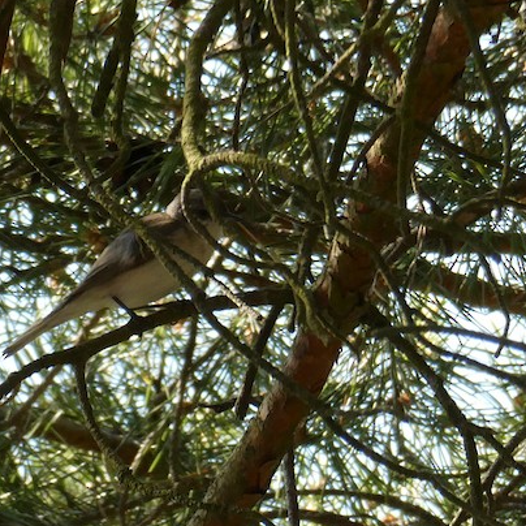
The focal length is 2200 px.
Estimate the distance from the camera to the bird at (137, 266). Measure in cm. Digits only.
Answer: 103.4
